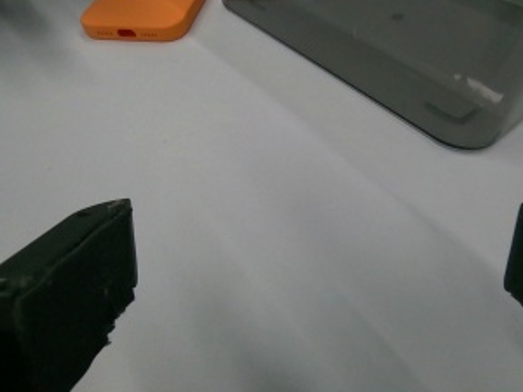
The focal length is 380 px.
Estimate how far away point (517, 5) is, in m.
0.274
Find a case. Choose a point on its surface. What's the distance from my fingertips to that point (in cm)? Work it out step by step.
Where the fingertips would meet: at (312, 205), depth ≈ 11.2 cm
Case: at (149, 4), depth ≈ 27.0 cm
Forward = object depth - fingertip depth = 27.0 - 11.2 = 15.8 cm
Right of the fingertips ≈ -10.4 cm
Down from the fingertips ≈ -13.4 cm
Distance = sqrt(forward^2 + right^2 + down^2) = sqrt(15.8^2 + (-10.4)^2 + (-13.4)^2) = 23.2 cm
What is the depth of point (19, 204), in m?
0.173
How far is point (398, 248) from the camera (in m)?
0.152
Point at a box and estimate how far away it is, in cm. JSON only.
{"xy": [436, 35], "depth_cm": 24.9}
